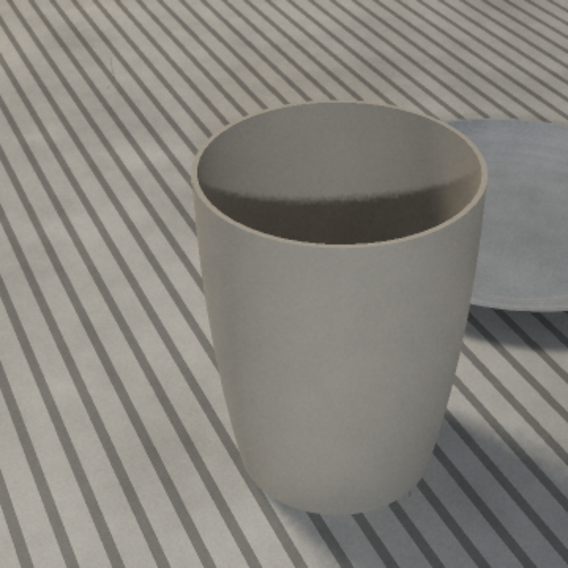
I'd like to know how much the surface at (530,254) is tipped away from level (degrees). 0 deg
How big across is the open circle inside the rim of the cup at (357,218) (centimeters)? 8.2 centimetres
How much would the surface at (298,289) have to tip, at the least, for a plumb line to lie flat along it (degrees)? 1 deg
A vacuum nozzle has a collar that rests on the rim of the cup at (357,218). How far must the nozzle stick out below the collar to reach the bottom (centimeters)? 10.3 centimetres
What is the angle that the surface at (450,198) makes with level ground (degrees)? 88 deg
